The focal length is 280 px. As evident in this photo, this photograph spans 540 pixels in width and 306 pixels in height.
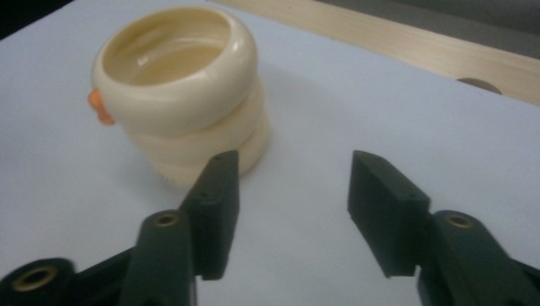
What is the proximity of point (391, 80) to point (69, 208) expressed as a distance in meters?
0.303

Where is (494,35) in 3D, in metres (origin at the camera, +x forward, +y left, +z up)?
(1.316, -1.083, 0.571)

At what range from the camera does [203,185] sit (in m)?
0.081

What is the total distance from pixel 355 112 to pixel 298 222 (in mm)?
115

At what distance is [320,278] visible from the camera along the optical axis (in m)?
0.176

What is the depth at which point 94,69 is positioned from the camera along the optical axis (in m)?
0.158

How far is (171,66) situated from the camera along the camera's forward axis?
195 mm

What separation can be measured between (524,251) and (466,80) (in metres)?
0.183

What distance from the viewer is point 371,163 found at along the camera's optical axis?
89mm

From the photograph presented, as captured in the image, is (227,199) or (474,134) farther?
(474,134)

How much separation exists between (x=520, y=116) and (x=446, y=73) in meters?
0.087

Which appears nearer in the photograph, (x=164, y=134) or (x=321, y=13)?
(x=164, y=134)

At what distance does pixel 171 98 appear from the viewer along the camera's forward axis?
147 mm

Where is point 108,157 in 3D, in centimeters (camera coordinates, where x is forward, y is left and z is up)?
(24.3, 14.1, -0.3)

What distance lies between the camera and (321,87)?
0.268 meters

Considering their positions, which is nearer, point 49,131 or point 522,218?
point 522,218

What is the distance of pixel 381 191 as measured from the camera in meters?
0.080

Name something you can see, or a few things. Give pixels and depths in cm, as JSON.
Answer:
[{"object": "cup", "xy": [181, 89], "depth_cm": 14.6}]
